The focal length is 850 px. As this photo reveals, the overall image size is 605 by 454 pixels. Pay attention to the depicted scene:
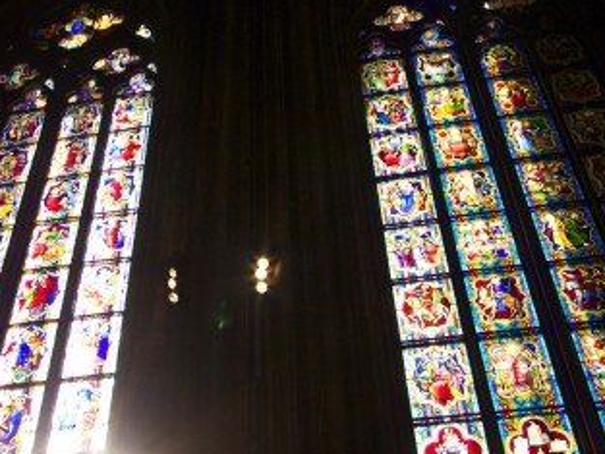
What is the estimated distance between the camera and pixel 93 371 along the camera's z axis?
6.35 meters

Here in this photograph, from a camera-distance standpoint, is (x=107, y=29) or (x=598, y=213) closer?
(x=598, y=213)

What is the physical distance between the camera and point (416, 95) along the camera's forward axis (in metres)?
8.20

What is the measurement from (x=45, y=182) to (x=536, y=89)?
4785 mm

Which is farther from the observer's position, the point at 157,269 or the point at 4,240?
the point at 4,240

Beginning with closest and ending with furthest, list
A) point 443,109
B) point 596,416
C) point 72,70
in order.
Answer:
point 596,416 < point 443,109 < point 72,70

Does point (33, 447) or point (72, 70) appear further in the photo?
point (72, 70)

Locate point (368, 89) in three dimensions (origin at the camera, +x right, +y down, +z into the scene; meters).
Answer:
(0.64, -1.35, 8.38)

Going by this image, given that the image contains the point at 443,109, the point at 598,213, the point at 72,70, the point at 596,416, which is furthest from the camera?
the point at 72,70

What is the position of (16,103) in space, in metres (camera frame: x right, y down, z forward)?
(-3.19, -1.38, 9.33)

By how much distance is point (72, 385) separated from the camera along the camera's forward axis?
6.27 metres

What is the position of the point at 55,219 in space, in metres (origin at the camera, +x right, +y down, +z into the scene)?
(-2.28, -0.07, 7.71)

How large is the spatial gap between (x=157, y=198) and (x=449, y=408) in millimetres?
2848

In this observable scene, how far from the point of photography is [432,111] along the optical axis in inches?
315

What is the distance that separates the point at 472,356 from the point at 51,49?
6.45 metres

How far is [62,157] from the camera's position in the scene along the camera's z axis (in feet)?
27.6

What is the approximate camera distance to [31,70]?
9660 mm

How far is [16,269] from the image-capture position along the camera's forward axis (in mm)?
7306

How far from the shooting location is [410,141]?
7.66 meters

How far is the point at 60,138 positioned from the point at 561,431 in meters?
5.71

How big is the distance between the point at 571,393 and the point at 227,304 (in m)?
2.34

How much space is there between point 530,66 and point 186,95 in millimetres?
3454

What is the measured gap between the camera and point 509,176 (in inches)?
281
